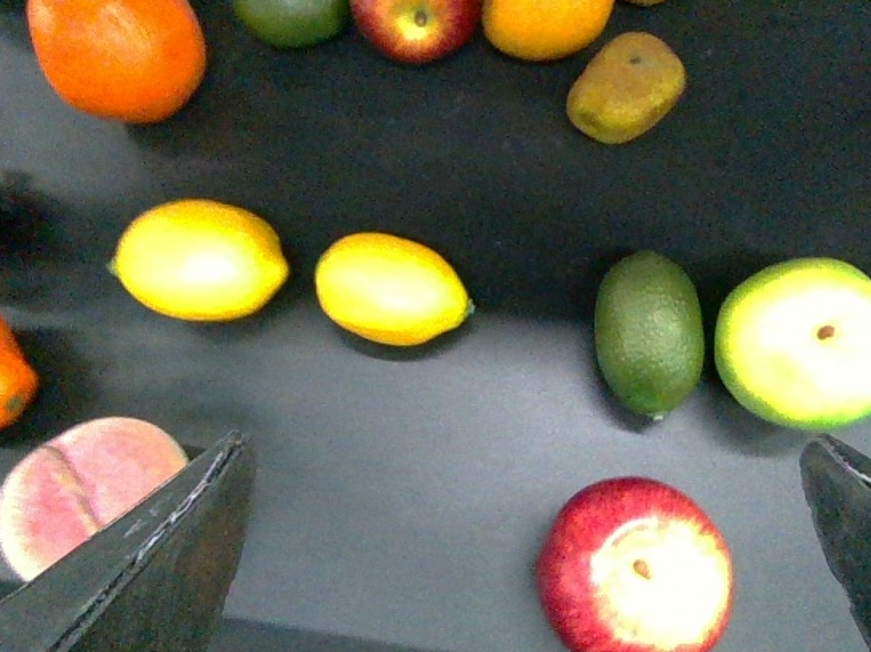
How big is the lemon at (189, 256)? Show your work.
Actual size ≈ 8.5 cm
Opposite edges: (122, 234), (278, 286)
Size in pixels = √((278 - 122)² + (286 - 234)²) = 164 px
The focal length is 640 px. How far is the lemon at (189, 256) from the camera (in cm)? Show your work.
Distance from the camera = focal length × actual size / size in pixels = 640 × 8.5 / 164 = 33.2 cm
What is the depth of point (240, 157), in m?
0.40
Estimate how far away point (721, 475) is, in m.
0.32
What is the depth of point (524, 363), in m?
0.34
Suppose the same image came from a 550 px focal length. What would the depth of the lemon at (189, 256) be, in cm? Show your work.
Distance from the camera = focal length × actual size / size in pixels = 550 × 8.5 / 164 = 28.5 cm
